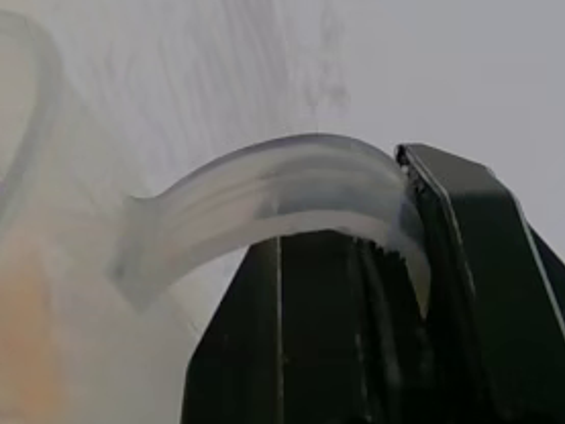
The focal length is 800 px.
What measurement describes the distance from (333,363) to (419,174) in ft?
0.081

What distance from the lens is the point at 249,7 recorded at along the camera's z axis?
57.7 cm

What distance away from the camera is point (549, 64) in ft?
1.733

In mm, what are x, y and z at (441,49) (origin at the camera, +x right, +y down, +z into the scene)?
(111, -113, 554)

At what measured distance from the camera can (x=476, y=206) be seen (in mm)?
74

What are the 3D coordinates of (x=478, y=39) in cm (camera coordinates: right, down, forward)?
(13.3, -11.7, 54.0)

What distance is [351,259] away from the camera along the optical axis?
2.84 inches

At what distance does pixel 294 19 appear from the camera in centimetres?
57.6

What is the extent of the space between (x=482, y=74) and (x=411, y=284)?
507mm

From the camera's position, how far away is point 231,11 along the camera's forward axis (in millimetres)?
584

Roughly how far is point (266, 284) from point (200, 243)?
14 millimetres

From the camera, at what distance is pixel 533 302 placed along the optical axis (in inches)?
2.59

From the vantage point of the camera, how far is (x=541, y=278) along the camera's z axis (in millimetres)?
68

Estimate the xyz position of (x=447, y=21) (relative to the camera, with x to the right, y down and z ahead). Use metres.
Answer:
(0.112, -0.130, 0.540)

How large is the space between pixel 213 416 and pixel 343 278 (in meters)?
0.017

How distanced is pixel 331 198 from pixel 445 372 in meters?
0.021

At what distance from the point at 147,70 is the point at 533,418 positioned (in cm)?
57.6

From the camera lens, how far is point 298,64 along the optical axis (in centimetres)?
59.5
